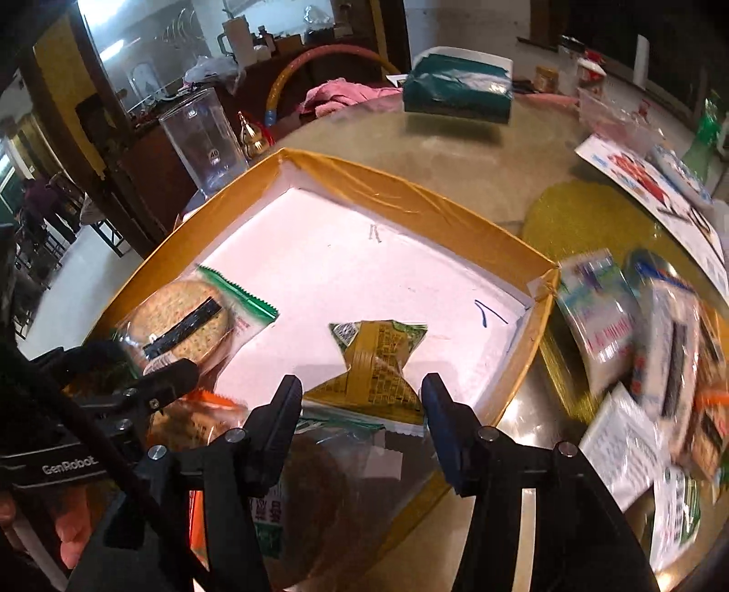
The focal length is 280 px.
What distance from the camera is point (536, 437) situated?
0.139m

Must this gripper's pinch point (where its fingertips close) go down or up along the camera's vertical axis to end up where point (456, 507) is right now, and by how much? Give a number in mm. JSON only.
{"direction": "down", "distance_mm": 82}

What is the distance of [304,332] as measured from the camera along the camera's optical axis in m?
0.165

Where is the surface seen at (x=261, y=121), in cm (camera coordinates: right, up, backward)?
(-40.5, 75.9, -90.8)

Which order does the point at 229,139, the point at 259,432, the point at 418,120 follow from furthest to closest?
the point at 418,120 → the point at 229,139 → the point at 259,432

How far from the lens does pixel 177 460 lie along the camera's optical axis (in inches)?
2.41

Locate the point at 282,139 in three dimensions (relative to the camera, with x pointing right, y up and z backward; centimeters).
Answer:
(-12.2, 26.1, -36.9)

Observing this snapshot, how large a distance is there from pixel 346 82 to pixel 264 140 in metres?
0.216

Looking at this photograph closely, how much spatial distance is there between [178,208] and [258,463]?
1.180 m

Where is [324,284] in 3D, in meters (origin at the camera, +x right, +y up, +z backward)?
(-0.024, 0.015, -0.181)

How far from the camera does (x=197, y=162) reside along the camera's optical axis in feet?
0.932

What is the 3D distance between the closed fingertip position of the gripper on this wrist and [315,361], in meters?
0.037

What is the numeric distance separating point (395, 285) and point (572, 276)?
0.389ft

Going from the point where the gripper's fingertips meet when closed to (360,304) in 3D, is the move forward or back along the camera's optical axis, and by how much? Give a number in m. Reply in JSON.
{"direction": "forward", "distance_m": 0.042}

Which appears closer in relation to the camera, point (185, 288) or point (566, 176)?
point (185, 288)

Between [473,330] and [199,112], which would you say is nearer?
[473,330]

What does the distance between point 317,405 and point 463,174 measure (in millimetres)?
275

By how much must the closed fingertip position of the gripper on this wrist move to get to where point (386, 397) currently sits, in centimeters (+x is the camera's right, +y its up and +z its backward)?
(1.1, -0.5, 0.6)

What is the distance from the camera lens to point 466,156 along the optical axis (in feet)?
0.944

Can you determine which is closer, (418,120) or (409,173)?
(409,173)

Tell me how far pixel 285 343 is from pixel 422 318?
0.083 meters

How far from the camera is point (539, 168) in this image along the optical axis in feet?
0.861

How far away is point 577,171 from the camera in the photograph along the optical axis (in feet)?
0.806

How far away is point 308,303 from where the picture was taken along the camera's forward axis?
0.571ft

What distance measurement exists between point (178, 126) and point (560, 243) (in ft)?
1.398

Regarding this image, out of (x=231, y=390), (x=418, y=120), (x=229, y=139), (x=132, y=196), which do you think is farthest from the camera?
(x=132, y=196)

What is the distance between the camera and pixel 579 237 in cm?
18.4
